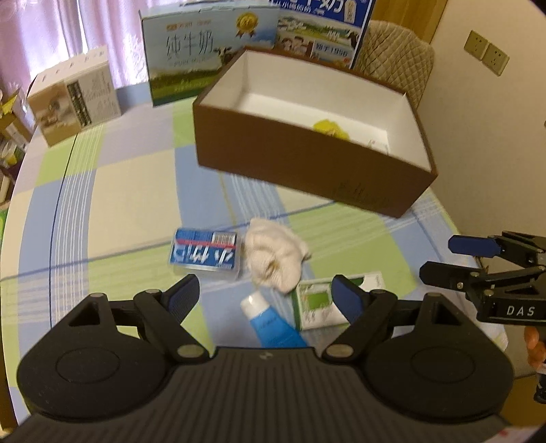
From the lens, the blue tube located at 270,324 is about 0.26 m away.
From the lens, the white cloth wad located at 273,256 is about 0.27 m away.
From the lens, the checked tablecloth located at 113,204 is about 0.33 m away.
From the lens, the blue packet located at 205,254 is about 0.28 m away.
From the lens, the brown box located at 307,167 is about 0.34 m away.
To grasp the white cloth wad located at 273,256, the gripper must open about 0.07 m.
